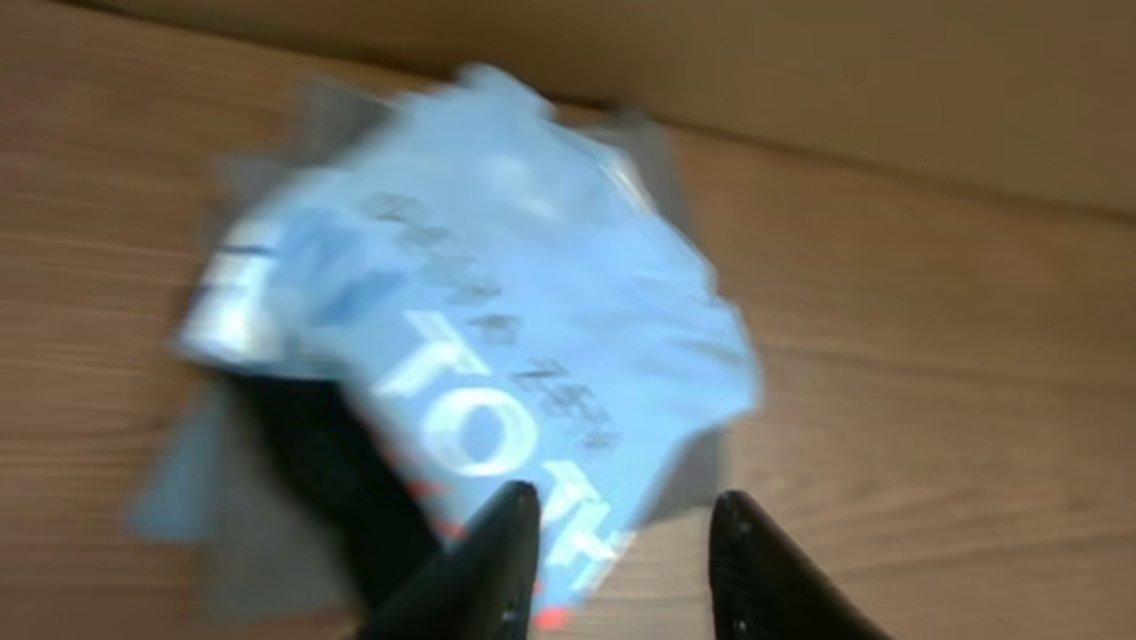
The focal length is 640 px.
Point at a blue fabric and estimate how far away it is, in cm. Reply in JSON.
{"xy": [460, 275], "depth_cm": 25.9}
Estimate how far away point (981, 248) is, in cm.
53.8
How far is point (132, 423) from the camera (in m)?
0.349
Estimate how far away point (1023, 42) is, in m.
0.363
